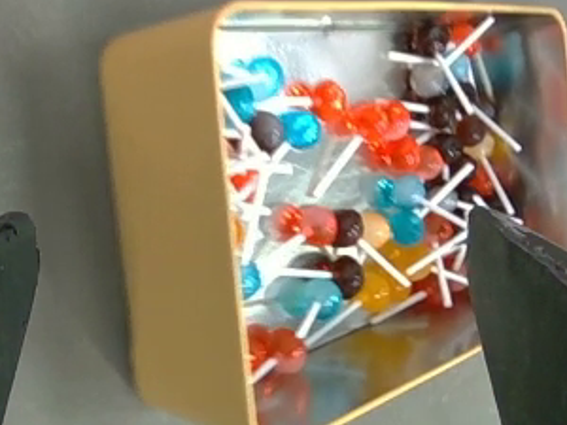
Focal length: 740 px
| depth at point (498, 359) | 13.5 cm |
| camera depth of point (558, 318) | 10.8 cm |
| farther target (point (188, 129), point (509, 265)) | point (188, 129) |
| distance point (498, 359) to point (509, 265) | 1.8 cm |
